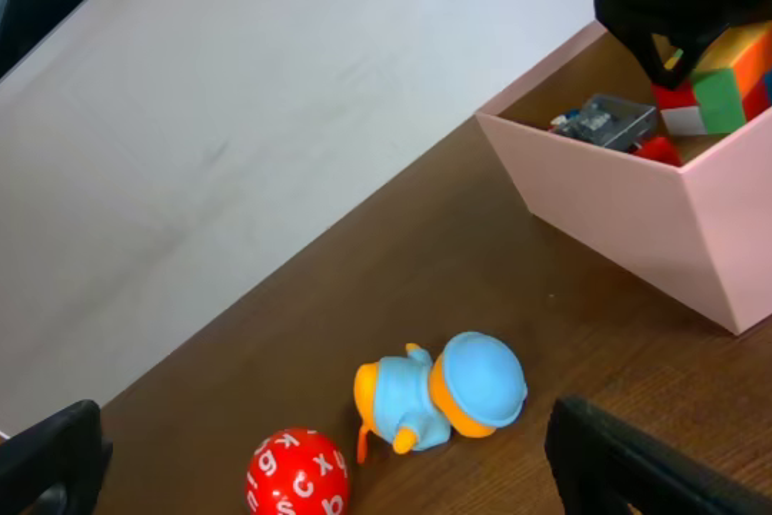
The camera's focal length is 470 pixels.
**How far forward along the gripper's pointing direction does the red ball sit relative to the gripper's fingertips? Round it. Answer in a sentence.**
The fingertips would draw level with the red ball after a forward move of 11 centimetres.

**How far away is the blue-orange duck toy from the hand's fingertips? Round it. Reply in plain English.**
Distance from the fingertips to the blue-orange duck toy: 19 centimetres.

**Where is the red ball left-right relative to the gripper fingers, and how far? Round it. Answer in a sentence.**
Measured sideways from the fingers, the position of the red ball is 2 centimetres left.

